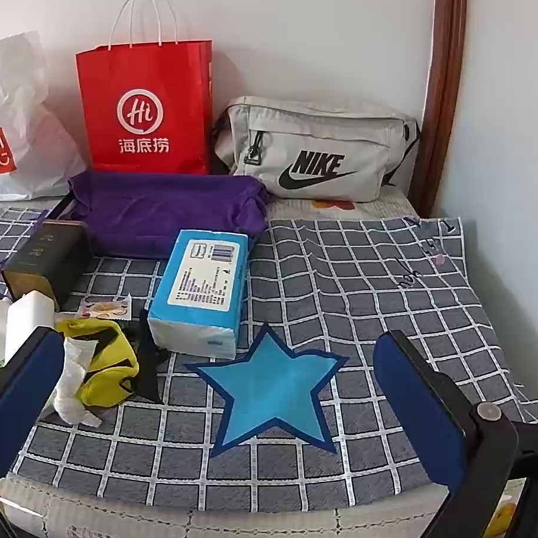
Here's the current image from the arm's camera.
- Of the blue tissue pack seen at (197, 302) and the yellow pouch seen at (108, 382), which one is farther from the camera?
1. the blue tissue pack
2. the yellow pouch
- 1
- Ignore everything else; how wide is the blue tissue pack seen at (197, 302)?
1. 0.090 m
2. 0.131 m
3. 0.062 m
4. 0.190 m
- 1
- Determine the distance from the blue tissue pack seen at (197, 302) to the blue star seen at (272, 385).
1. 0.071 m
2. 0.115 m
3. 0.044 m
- 2
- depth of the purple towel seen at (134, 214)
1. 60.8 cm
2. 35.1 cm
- 1
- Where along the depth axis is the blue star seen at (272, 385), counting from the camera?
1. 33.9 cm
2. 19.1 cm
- 1
